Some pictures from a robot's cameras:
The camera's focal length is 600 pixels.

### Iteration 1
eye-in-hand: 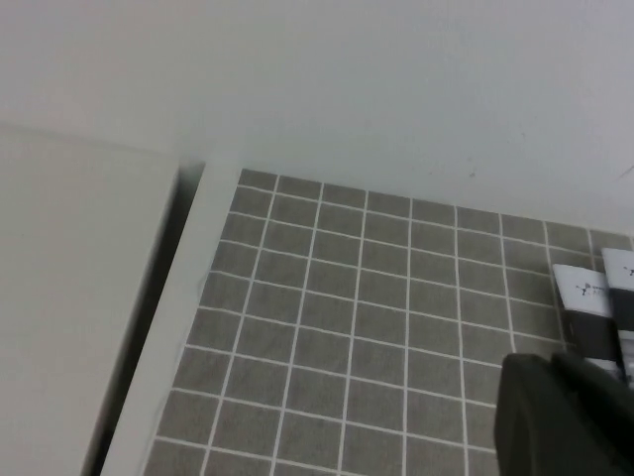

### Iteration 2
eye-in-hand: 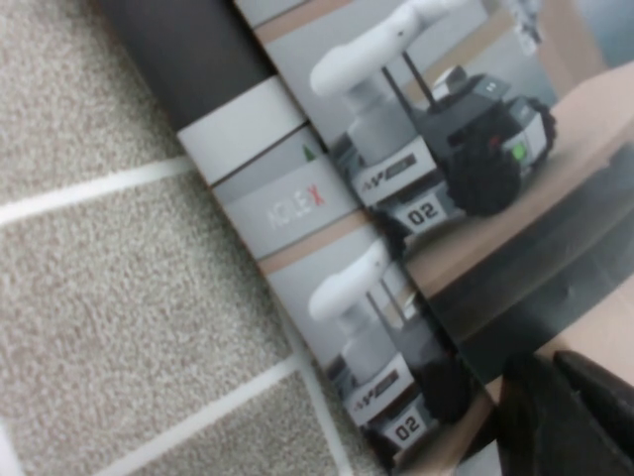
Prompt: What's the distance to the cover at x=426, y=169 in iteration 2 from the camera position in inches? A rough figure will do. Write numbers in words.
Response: Four inches

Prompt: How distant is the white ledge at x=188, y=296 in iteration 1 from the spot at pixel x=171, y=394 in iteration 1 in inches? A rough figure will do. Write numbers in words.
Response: Four inches

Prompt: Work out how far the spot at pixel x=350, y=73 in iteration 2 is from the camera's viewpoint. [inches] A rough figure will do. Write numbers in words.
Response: Three inches

